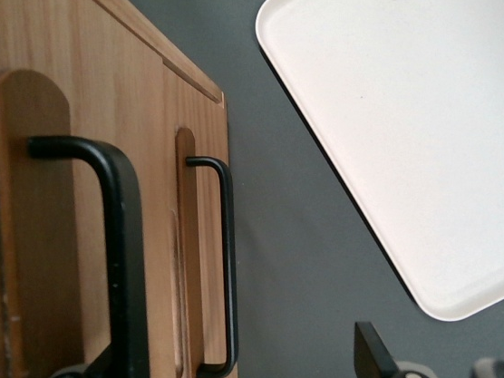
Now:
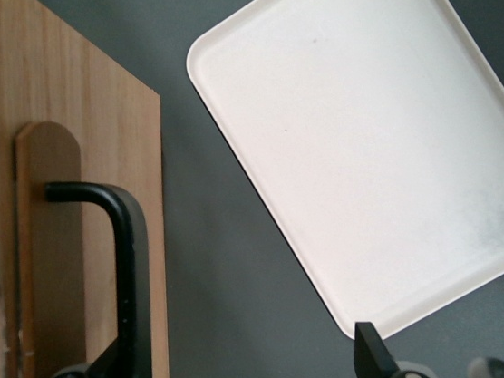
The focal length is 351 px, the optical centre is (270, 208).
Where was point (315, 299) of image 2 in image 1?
[391, 275]
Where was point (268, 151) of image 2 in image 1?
[343, 120]
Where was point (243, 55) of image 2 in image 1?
[316, 16]
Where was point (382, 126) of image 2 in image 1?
[467, 91]
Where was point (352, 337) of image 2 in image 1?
[430, 315]
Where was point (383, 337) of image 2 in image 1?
[465, 315]
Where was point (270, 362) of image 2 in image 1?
[341, 339]
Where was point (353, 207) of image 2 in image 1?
[434, 178]
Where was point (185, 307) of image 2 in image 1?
[252, 283]
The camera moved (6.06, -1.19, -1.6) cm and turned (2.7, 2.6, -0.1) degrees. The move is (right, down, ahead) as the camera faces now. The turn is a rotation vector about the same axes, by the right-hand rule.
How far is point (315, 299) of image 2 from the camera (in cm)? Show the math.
Same point in image 1: (391, 275)
Lens distortion: small
With the camera's turn undone = (391, 275) rotated by (-2.7, -2.6, 0.1) degrees = (374, 291)
Shift in x = 374 − 315 = 59 px
Pixels from centre = 374 − 270 = 104 px
Depth = (focal length × move right − pixels from centre × move ahead) / shift = (351 × 6.06 − 104 × (-1.6)) / 59 = (2127.06 − (-166.4)) / 59 = 2293.46 / 59 = 38.9 cm
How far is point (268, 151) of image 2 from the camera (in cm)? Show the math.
Same point in image 1: (343, 120)
Lens distortion: small
With the camera's turn undone = (343, 120) rotated by (-2.7, -2.6, 0.1) degrees = (326, 138)
Shift in x = 326 − 268 = 58 px
Pixels from centre = 326 − 270 = 56 px
Depth = (focal length × move right − pixels from centre × move ahead) / shift = (351 × 6.06 − 56 × (-1.6)) / 58 = (2127.06 − (-89.6)) / 58 = 2216.66 / 58 = 38.2 cm
